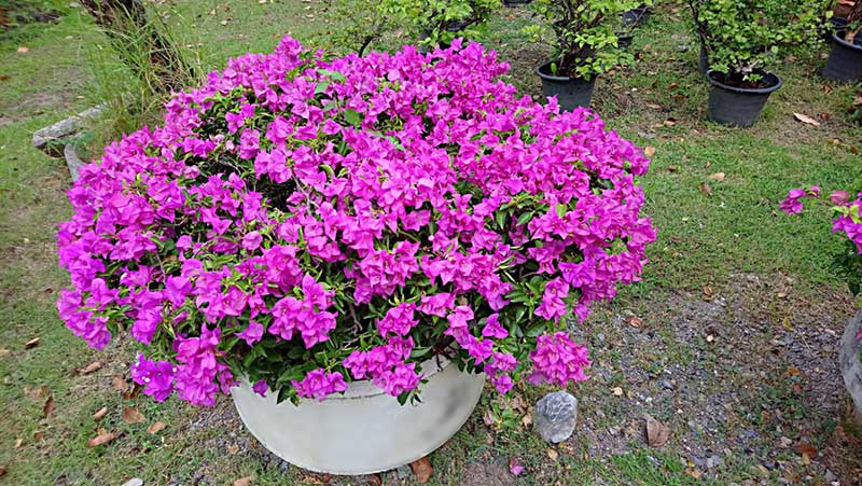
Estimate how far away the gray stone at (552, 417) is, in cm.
229.7
